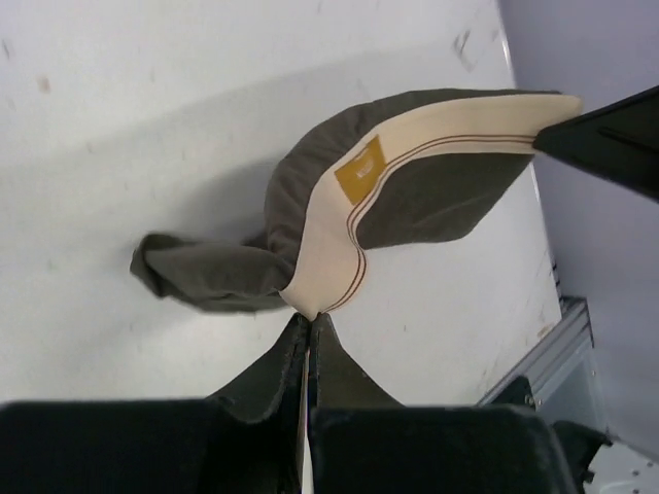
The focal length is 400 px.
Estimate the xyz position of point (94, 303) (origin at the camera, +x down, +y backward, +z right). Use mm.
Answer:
(39, -293, -178)

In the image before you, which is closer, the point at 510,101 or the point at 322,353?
the point at 322,353

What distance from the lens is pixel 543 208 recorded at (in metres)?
0.66

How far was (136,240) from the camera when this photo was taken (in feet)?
1.01

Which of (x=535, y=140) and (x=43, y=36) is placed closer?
(x=535, y=140)

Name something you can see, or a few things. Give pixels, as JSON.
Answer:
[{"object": "dark cloth", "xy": [206, 273]}]

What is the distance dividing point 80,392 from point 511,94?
357 millimetres

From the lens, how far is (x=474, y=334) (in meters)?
0.53

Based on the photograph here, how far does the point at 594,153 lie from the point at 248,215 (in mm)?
259

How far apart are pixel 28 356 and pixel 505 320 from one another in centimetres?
53.9

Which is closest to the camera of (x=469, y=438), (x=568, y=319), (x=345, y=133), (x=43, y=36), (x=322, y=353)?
(x=469, y=438)

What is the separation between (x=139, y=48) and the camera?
11.86 inches

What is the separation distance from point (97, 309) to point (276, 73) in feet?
0.81

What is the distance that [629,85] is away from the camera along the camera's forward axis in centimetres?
49.6

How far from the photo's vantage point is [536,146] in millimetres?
247

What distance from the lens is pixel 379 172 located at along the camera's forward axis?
0.744 feet

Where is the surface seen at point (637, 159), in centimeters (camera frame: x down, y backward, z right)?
(-4.8, -20.9, 15.9)

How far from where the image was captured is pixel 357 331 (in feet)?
1.40
